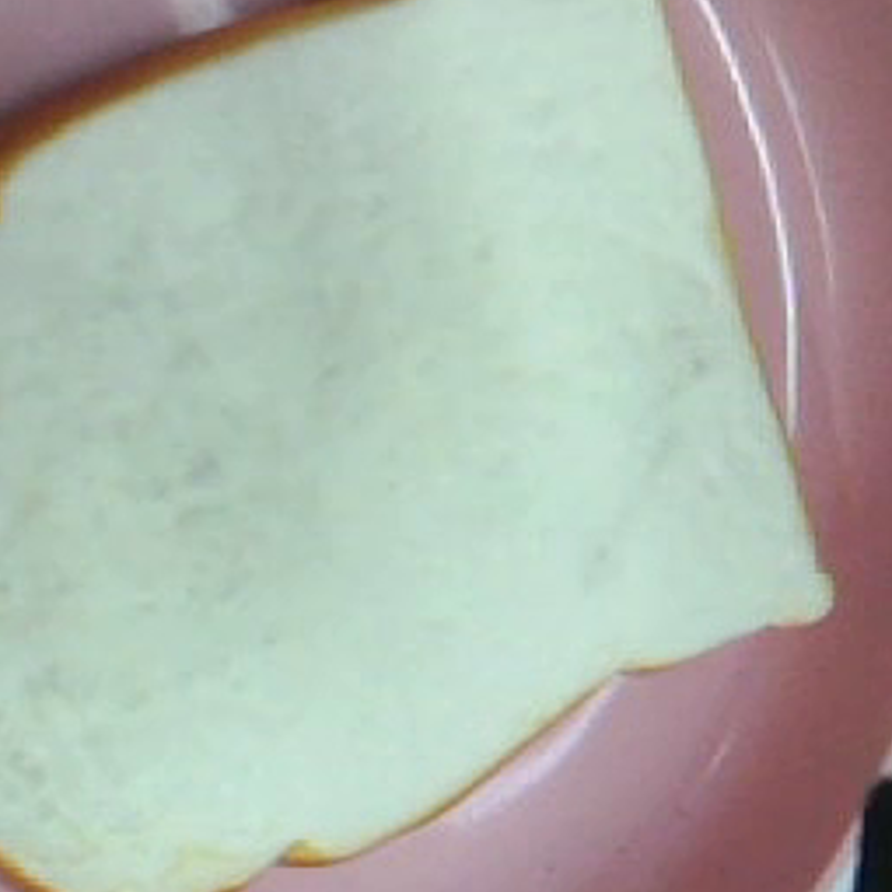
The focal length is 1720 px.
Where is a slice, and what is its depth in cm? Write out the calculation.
Location: (278, 418)
Edge pixels: (146, 66), (459, 792)
Apparent span = sqrt((459 - 146)^2 + (792 - 66)^2) = 791 px
True span: about 10.1 cm
Distance from the camera = focal length * true span / apparent span = 1720 * 10.1 / 791 = 22.0 cm
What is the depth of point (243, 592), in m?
0.21
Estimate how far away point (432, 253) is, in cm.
21.4
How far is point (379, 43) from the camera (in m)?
0.21
